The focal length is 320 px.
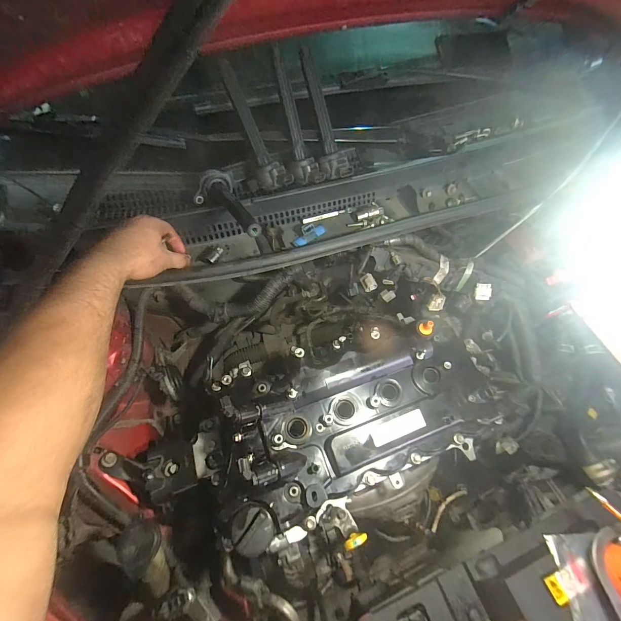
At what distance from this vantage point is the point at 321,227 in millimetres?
513

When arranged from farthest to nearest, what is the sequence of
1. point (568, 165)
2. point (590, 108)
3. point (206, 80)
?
point (590, 108), point (568, 165), point (206, 80)

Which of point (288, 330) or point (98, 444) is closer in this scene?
point (98, 444)

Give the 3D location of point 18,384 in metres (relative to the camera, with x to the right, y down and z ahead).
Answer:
(-0.215, 0.055, 0.234)

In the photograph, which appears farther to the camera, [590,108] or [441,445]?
[590,108]

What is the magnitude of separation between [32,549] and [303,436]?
0.326m

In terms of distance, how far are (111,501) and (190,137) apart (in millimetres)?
592

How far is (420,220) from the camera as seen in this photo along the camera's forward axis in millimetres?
491

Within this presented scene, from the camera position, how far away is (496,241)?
62.7 centimetres

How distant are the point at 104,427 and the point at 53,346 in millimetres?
315

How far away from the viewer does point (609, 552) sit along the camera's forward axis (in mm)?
407

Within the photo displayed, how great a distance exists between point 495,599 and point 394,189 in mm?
604

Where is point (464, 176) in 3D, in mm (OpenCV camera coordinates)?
(288, -250, 594)

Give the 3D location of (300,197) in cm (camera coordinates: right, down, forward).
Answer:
(-1.6, -17.7, 50.0)

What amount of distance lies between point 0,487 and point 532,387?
2.546 ft

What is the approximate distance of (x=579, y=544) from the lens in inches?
16.76

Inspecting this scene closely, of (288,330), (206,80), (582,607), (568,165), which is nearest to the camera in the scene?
(582,607)

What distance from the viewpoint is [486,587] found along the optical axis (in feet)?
1.389

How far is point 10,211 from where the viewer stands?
0.475 meters

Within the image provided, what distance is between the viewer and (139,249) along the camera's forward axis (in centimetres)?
35.9

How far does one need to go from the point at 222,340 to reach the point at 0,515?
56.5 cm

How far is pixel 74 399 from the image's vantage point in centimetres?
26.0

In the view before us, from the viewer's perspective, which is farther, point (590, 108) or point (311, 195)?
point (590, 108)
